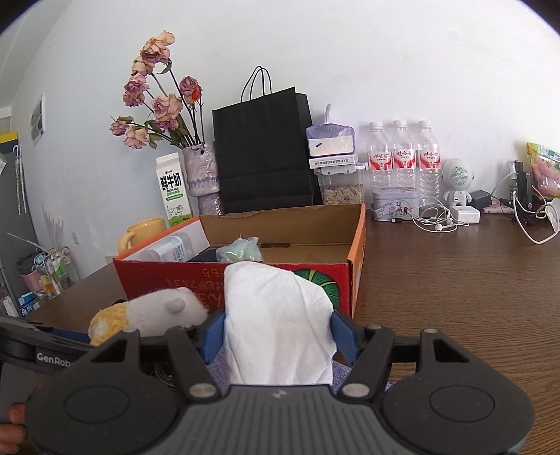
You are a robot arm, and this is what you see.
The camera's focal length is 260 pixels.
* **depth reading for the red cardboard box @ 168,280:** 286 millimeters
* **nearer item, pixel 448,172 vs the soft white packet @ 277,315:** the soft white packet @ 277,315
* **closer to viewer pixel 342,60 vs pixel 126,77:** pixel 342,60
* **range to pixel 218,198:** 724 millimeters
